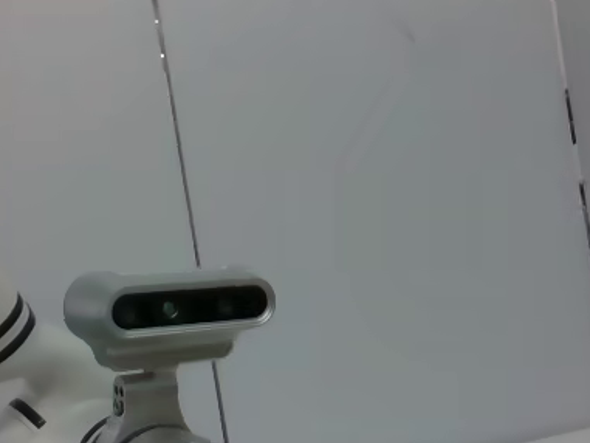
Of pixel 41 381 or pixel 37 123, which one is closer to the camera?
pixel 41 381

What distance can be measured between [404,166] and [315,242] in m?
0.118

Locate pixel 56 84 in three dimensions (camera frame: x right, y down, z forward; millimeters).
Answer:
(-209, -120, 837)

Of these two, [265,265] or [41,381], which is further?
[265,265]

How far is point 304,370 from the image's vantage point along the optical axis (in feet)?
2.876

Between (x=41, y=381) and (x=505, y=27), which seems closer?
(x=41, y=381)

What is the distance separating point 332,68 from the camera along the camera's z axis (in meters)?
0.899

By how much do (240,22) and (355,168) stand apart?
17.3cm

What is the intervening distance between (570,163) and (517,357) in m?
0.205

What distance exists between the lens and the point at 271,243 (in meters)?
0.875

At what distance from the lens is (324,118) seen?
35.21 inches

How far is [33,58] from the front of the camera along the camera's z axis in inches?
32.82

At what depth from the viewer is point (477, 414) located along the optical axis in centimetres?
91.9

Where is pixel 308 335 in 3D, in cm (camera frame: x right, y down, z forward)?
(1.3, 10.7, 88.0)

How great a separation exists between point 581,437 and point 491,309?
0.151 metres

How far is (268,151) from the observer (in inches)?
34.58

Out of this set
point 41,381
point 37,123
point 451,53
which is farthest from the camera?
point 451,53

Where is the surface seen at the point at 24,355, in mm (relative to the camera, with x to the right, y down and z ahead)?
(-141, 70, 493)

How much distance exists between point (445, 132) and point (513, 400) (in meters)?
0.276

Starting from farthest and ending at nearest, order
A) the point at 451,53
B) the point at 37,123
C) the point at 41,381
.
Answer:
the point at 451,53 → the point at 37,123 → the point at 41,381

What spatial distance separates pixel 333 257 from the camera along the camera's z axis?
0.889 metres

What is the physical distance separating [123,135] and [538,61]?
422 mm

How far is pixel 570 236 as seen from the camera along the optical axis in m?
0.951
